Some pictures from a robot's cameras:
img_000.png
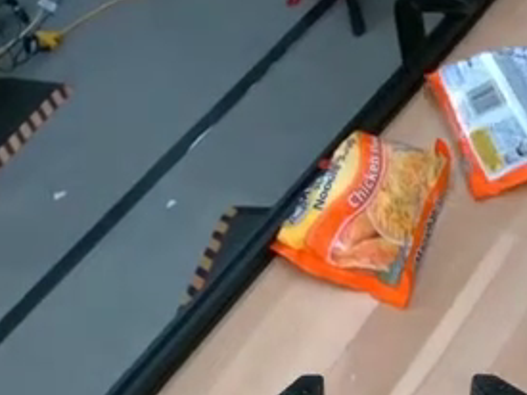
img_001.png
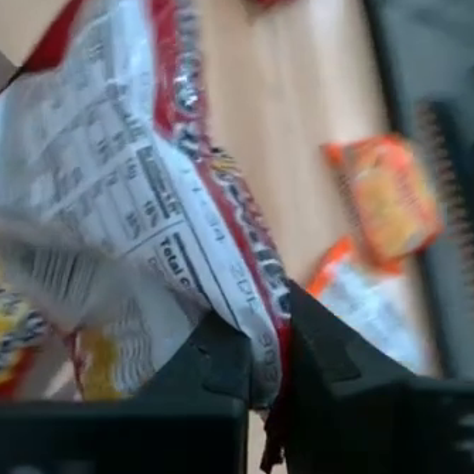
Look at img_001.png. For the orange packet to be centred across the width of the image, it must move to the left.
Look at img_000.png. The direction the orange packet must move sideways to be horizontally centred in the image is left.
